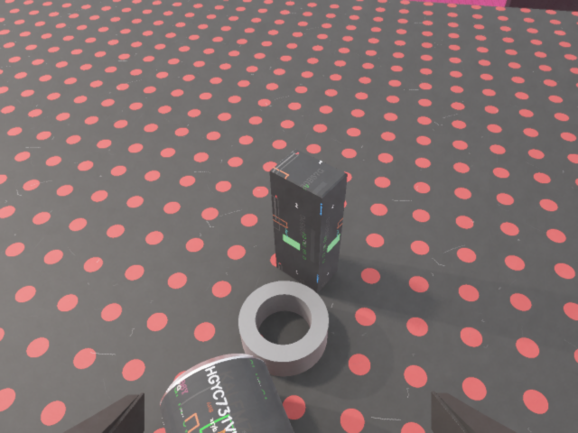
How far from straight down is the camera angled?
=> 43°
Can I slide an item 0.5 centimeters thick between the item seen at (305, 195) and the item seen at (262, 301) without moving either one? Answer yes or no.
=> yes
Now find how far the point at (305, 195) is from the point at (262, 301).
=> 7.2 centimeters
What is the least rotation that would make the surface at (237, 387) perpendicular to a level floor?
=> 69°
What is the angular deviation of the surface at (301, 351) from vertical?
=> 89°
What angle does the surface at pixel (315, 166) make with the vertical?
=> 90°
